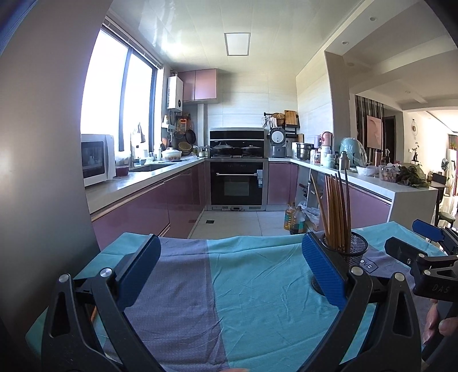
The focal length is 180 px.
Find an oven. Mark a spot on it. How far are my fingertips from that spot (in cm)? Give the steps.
Where the fingertips would meet: at (230, 230), depth ≈ 13.1 cm
Oven: at (237, 186), depth ≈ 244.7 cm
Forward = object depth - fingertip depth = 244.7 - 13.1 = 231.6 cm
Right of the fingertips ≈ 10.2 cm
Down from the fingertips ≈ -0.5 cm
Distance = sqrt(forward^2 + right^2 + down^2) = sqrt(231.6^2 + 10.2^2 + (-0.5)^2) = 231.8 cm
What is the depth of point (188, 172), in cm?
171.6
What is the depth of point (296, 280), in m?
0.277
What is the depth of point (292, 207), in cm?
185.7
